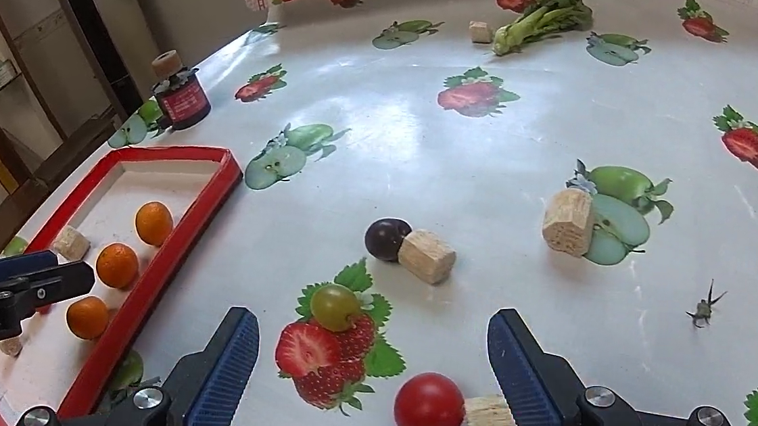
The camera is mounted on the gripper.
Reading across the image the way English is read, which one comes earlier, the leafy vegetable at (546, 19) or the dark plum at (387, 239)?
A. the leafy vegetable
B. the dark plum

B

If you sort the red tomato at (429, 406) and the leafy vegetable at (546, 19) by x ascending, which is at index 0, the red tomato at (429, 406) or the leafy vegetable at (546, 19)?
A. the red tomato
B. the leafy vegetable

A

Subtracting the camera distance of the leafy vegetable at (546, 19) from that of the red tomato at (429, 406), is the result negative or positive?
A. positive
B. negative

B

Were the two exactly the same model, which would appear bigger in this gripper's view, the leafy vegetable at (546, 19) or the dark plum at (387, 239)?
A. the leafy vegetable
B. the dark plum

B

